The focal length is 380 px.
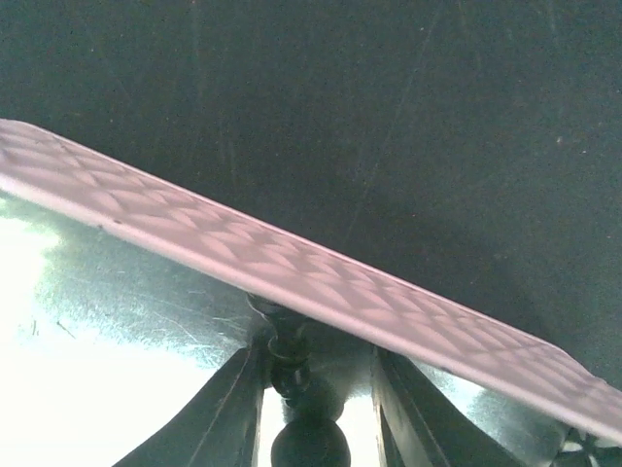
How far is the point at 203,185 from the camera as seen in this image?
96 mm

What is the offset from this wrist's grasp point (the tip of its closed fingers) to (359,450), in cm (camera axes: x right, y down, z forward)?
(1.2, 2.6, 0.9)

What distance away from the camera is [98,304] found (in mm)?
99

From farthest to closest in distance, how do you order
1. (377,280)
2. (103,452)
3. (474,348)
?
(103,452), (377,280), (474,348)

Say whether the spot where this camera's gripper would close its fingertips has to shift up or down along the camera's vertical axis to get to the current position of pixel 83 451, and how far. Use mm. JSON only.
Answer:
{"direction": "down", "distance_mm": 27}

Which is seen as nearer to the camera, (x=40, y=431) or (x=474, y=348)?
(x=474, y=348)

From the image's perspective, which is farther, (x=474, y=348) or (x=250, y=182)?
(x=250, y=182)

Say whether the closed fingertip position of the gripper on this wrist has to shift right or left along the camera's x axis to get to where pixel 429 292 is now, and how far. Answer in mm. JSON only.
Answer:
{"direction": "right", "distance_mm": 29}

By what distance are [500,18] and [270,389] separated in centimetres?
10.7

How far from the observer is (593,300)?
98 millimetres

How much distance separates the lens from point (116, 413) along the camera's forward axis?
4.07 inches

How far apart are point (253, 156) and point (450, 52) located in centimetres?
5.4

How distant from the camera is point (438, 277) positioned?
3.87 inches

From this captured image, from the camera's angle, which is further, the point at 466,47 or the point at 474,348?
the point at 466,47

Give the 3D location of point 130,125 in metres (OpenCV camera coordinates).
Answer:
(-0.044, -0.027, 0.094)

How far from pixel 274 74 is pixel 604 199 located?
88mm

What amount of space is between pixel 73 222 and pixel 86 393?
4.7 cm

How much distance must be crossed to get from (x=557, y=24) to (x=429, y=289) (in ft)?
0.23

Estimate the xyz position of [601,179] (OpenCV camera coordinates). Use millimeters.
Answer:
(74, -14, 94)

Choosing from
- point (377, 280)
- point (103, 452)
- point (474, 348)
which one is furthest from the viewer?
point (103, 452)

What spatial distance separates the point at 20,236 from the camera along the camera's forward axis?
9.7 centimetres

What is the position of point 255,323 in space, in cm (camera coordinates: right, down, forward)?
(-1.4, 2.3, 9.9)

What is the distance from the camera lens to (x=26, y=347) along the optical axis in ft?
0.33

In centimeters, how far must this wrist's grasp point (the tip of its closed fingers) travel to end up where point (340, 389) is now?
1.2

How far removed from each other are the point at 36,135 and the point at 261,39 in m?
0.06

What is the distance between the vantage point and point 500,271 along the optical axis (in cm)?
9.8

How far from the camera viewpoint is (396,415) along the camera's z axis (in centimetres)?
7.4
